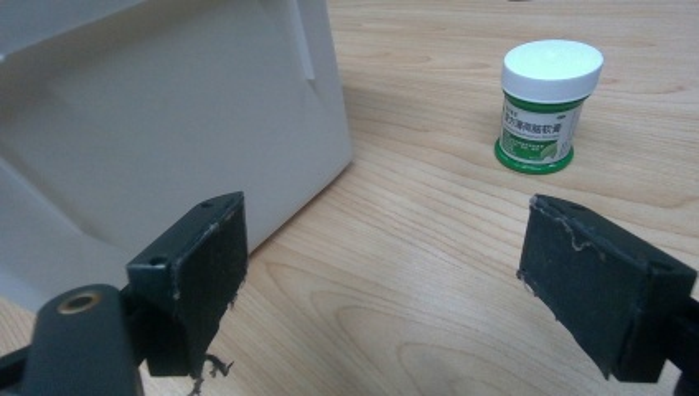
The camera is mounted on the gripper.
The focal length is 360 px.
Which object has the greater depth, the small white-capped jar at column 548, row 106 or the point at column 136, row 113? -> the small white-capped jar at column 548, row 106
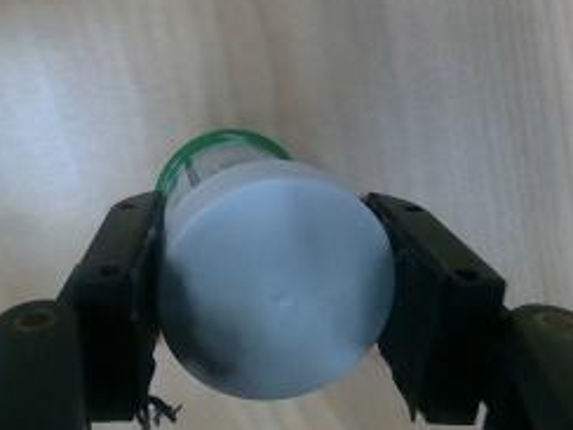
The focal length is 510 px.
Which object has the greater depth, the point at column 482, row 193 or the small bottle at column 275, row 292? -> the point at column 482, row 193
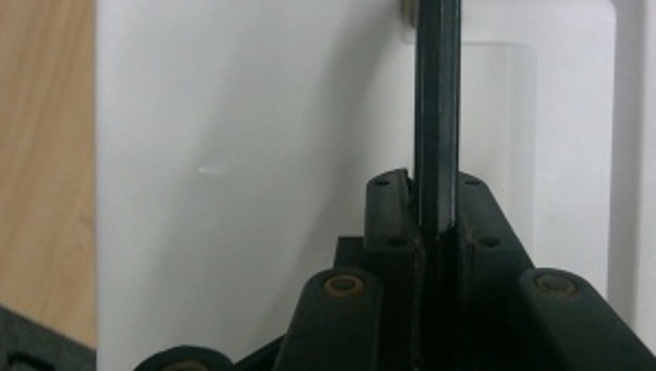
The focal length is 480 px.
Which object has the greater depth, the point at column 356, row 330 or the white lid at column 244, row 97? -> the white lid at column 244, row 97
